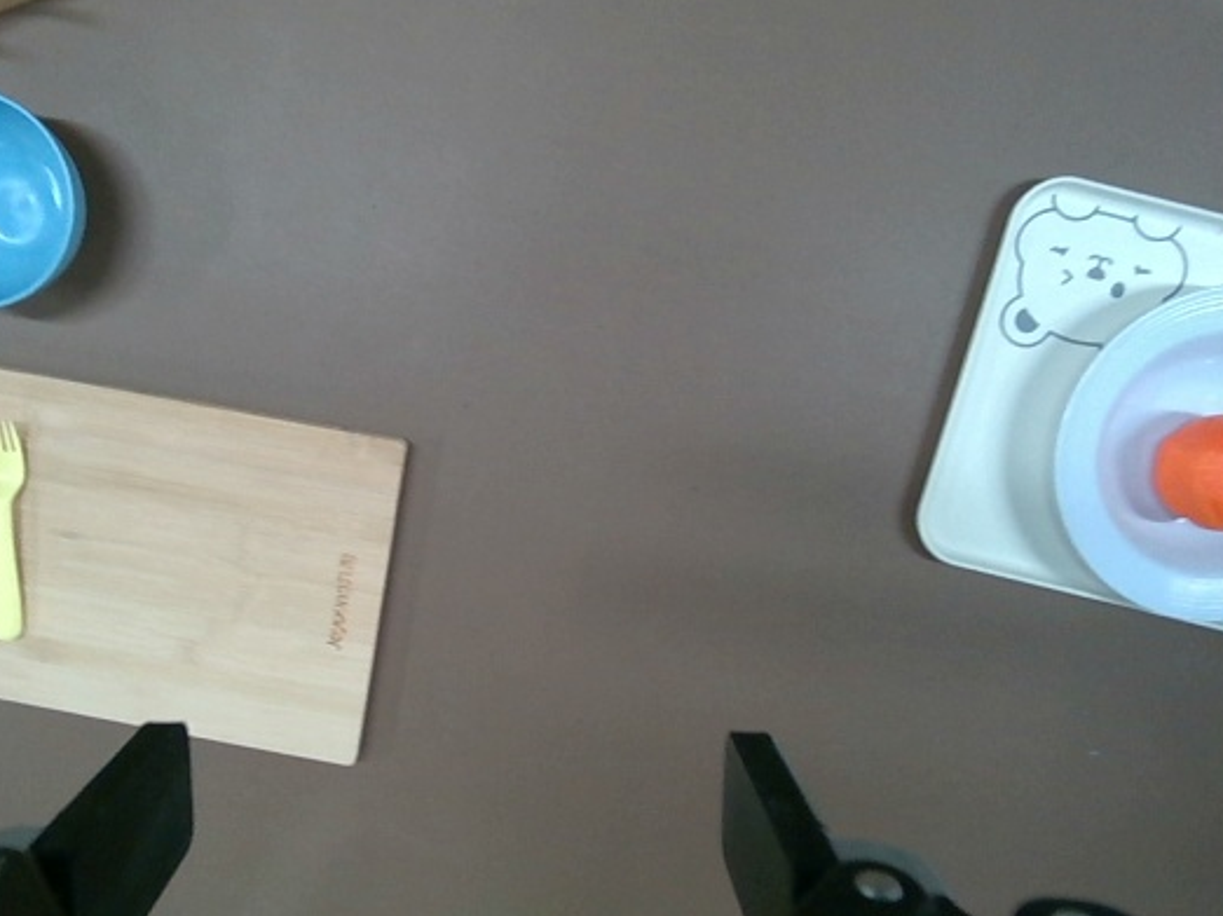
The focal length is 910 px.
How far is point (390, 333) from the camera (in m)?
0.620
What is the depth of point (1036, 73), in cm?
58.5
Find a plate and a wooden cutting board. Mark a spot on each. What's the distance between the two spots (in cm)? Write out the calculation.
Plate: at (1181, 364), depth ≈ 60.4 cm
Wooden cutting board: at (205, 544), depth ≈ 63.1 cm
Gap across the image ≈ 67.6 cm
Depth gap = 63.1 - 60.4 = 2.7 cm
Straight-line distance = sqrt(gap across the image^2 + depth gap^2) = sqrt(67.6^2 + 2.7^2) = 67.7 cm
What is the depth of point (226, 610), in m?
0.638
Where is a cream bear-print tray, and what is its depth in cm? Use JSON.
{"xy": [1095, 254], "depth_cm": 59.5}
